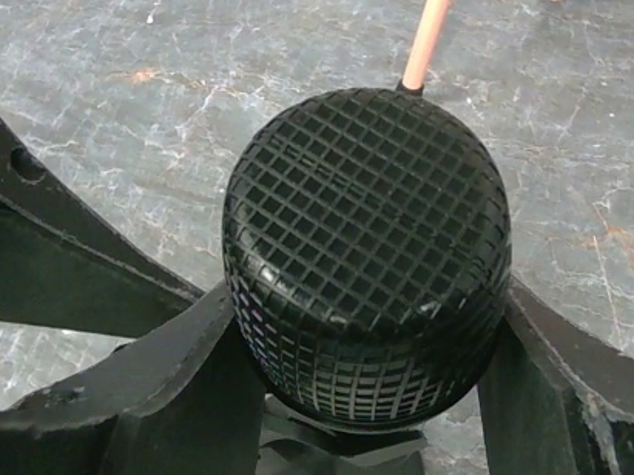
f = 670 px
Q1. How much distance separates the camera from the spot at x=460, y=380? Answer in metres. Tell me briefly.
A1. From the viewpoint of this photo, the spot at x=460, y=380 is 0.106 m away.

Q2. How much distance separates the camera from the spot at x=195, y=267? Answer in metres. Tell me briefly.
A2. From the viewpoint of this photo, the spot at x=195, y=267 is 0.440 m away.

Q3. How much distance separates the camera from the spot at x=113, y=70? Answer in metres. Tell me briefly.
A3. From the viewpoint of this photo, the spot at x=113, y=70 is 0.524 m away.

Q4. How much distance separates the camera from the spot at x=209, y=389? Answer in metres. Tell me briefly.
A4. From the viewpoint of this photo, the spot at x=209, y=389 is 0.091 m away.

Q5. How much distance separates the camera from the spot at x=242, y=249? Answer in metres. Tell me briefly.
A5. From the viewpoint of this photo, the spot at x=242, y=249 is 0.094 m away.

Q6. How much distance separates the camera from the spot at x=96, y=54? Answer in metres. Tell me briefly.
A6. From the viewpoint of this photo, the spot at x=96, y=54 is 0.535 m away.

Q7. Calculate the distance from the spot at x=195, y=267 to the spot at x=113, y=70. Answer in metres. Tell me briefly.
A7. The spot at x=113, y=70 lies at a distance from the spot at x=195, y=267 of about 0.188 m.

